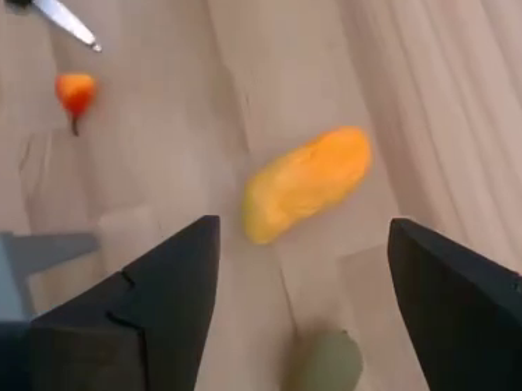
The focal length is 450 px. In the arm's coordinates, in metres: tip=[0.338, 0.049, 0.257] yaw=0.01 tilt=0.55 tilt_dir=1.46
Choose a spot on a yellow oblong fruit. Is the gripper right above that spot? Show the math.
Yellow oblong fruit: at (307, 180)
Going straight down, the gripper lands at: (263, 238)
Offset right in the picture ≈ 0.032 m
Offset up in the picture ≈ 0.043 m
Picture right, in the arm's axes = (cos(yaw), sin(yaw)) = (cos(0.01), sin(0.01)) = (1.000, 0.010)
Picture up, in the arm's axes = (-sin(yaw), cos(yaw)) = (-0.010, 1.000)
Move = offset right × picture right + offset up × picture up = 0.032 × (1.000, 0.010) + 0.043 × (-0.010, 1.000) = (0.032, 0.043) m
Goal = tip + move = (0.338, 0.049) + (0.032, 0.043) = (0.370, 0.092) m
Length of the move = √(0.032² + 0.043²) = 0.054 m
Lined up (within 0.02 m)? 0.054 ≥ 0.02, so no
